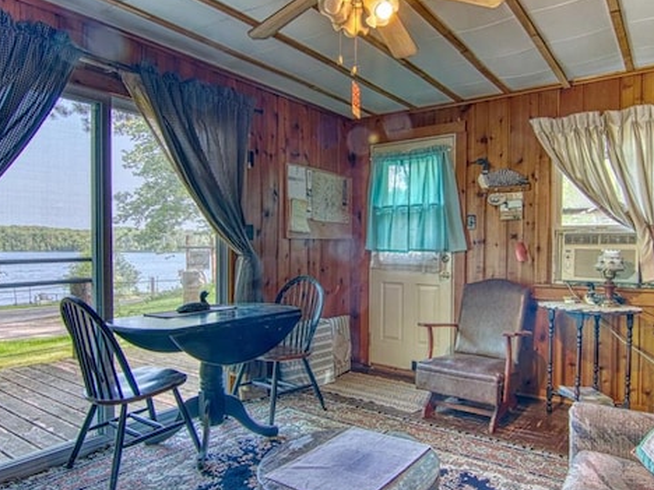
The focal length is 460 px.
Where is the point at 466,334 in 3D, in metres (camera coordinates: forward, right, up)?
(3.40, 1.06, -0.68)

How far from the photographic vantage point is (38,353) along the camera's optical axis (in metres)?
2.64

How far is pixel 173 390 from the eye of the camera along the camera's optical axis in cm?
244

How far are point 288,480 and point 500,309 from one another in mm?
2383

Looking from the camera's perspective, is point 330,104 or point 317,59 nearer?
point 317,59

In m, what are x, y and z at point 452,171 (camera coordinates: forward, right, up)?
(3.89, 1.09, 0.64)

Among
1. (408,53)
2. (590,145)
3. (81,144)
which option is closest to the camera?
(408,53)

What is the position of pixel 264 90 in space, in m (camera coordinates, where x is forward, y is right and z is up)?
(3.61, -0.47, 1.20)

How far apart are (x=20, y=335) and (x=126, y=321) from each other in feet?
1.85

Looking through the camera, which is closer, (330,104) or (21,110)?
(21,110)

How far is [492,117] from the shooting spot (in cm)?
367

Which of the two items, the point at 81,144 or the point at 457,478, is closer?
the point at 457,478

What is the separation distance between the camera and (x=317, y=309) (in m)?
3.34

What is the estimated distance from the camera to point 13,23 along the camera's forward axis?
2240 mm

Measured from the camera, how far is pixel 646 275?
115 inches

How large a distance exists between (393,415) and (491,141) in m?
2.28

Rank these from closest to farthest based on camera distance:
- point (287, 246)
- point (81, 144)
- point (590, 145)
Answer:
point (81, 144) → point (590, 145) → point (287, 246)

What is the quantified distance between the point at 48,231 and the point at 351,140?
2770 mm

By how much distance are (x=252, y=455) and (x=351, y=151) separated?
2.94 m

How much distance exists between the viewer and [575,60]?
2.84 meters

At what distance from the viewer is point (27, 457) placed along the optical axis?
2.41 meters

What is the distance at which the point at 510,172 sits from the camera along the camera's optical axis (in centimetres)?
354

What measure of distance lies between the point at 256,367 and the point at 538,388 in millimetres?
2152
